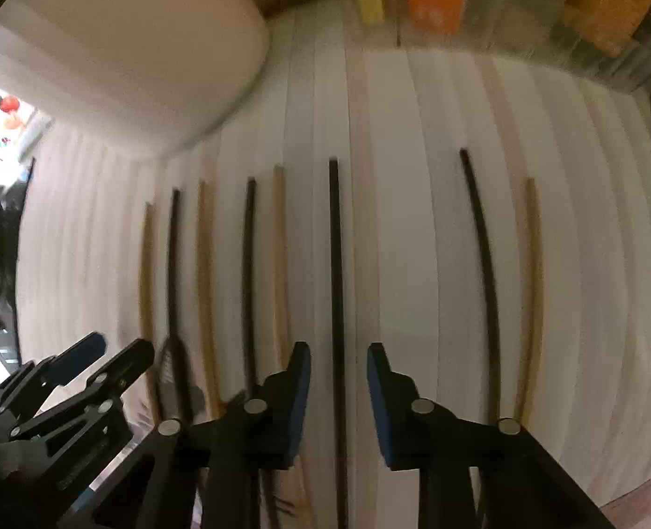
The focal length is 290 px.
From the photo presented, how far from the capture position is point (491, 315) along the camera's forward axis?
0.376 ft

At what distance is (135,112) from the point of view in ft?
0.395

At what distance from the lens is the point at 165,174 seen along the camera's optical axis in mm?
166

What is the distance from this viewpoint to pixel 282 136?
0.483 ft

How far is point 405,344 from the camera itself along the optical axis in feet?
0.402

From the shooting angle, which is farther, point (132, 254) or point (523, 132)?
point (132, 254)

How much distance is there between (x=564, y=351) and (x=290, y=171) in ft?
0.556

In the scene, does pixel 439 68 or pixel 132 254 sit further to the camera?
pixel 132 254

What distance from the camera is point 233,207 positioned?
0.150 meters

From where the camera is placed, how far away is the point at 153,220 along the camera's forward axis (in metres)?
0.164

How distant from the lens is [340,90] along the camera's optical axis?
5.61 inches

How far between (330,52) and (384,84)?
0.046 meters

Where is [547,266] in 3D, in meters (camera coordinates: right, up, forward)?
(0.107, 0.000, 0.109)

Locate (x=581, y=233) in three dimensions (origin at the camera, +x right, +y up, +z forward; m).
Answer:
(0.132, 0.018, 0.105)

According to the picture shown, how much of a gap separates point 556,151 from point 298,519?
10.35 inches

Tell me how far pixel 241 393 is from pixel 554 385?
0.543 feet

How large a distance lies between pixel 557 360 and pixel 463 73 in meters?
0.166

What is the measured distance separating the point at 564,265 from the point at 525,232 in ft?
0.093

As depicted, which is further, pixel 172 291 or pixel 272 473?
pixel 172 291

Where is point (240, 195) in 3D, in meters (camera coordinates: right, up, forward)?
(-0.047, 0.038, 0.149)

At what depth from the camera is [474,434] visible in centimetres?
6.2
